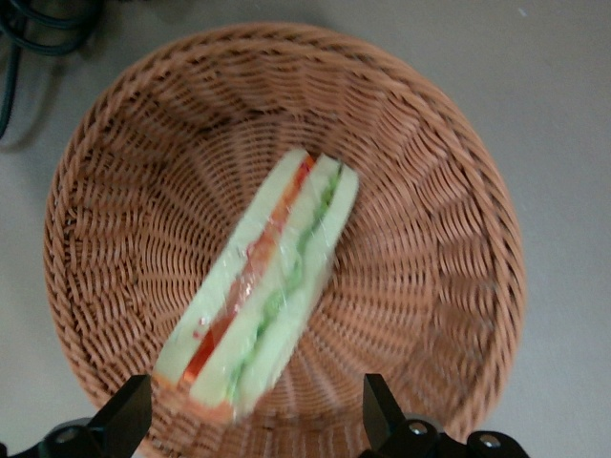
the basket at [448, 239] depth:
21 cm
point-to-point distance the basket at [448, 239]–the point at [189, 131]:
17 cm
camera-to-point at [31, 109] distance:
27 cm
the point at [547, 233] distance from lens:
23 cm
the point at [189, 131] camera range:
24 cm
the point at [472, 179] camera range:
18 cm
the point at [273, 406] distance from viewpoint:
26 cm
